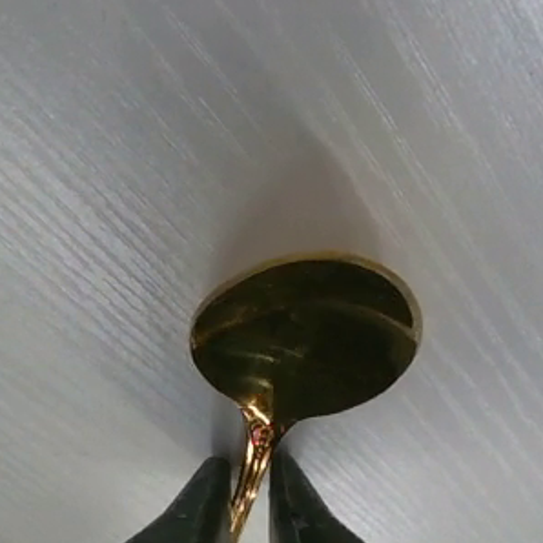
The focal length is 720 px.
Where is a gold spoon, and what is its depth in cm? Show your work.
Pixel: (308, 336)
Endpoints: (205, 301), (321, 414)
Size in the image = sqrt((321 - 205)^2 + (414 - 301)^2) = 162 px
Actual size: about 2.9 cm
Distance = focal length * actual size / size in the image = 720 * 2.9 / 162 = 12.9 cm
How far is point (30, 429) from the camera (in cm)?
14.4
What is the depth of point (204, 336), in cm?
12.1
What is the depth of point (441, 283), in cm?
11.3
